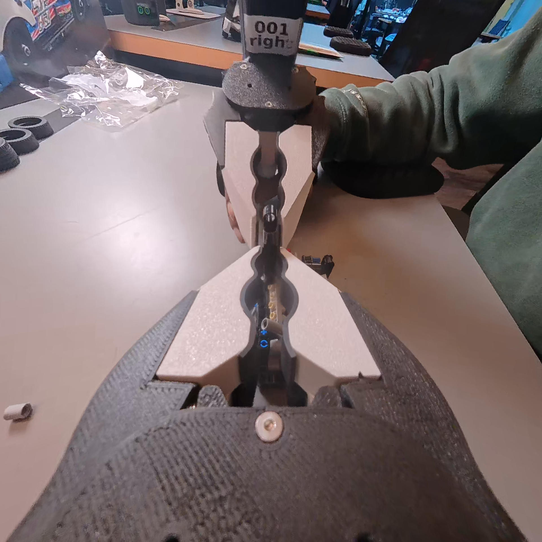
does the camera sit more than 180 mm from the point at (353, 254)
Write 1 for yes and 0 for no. 1
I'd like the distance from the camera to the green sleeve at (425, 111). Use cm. 29 cm
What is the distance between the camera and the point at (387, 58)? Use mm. 1011 mm
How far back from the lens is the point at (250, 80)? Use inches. 7 in
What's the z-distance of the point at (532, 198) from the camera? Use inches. 9 in
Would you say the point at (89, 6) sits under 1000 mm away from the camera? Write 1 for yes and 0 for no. 1
